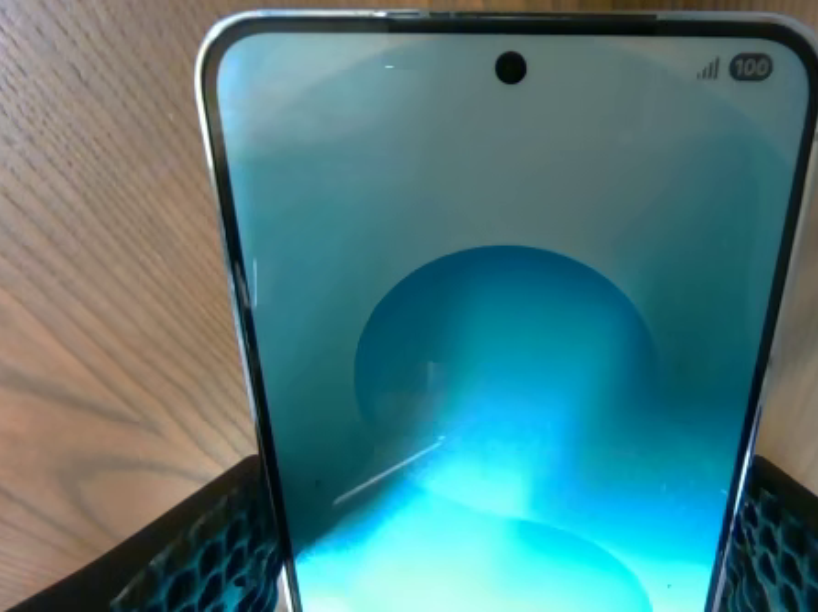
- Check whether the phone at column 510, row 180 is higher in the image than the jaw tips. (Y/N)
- Y.
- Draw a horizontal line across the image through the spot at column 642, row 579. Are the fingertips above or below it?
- Above.
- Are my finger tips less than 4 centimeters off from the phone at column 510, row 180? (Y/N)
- N.
